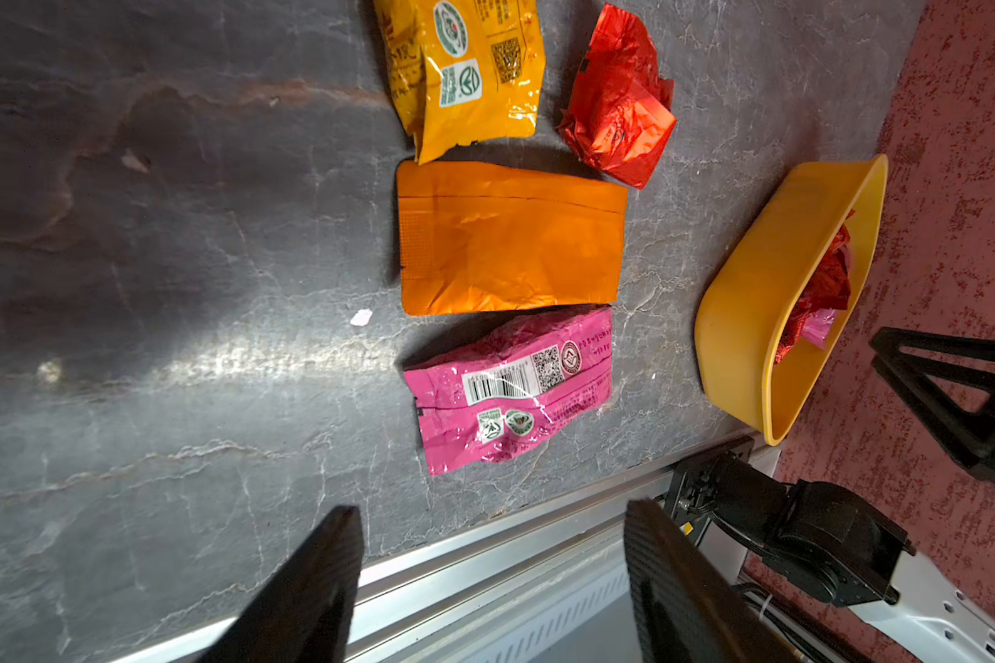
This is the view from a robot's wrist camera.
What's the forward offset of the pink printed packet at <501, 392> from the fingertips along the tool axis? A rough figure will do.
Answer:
8 centimetres
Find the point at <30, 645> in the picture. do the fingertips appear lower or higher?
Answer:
higher
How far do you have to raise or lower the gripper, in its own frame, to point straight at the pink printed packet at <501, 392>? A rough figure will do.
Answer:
down by 4 centimetres
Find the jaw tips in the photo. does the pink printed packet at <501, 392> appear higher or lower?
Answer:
higher
